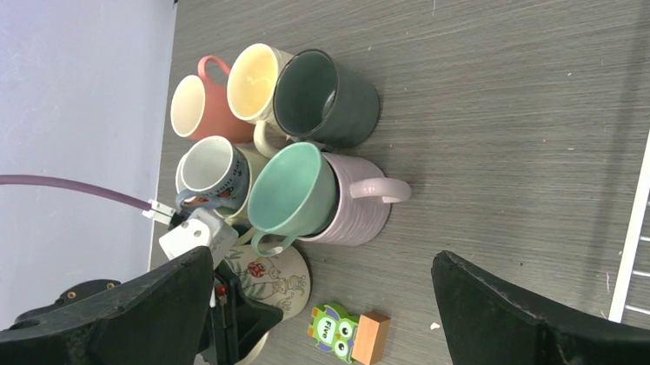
Input: In a top-to-bottom list of what's in the photo, would the cup be placed ahead of the green owl block at [332, 329]?
Options: yes | no
Output: yes
Input: Reading the photo row by row from the bottom, which of the tan block at [373, 328] or the mauve-pink mug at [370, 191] would you reach first?
Options: the tan block | the mauve-pink mug
Output: the tan block
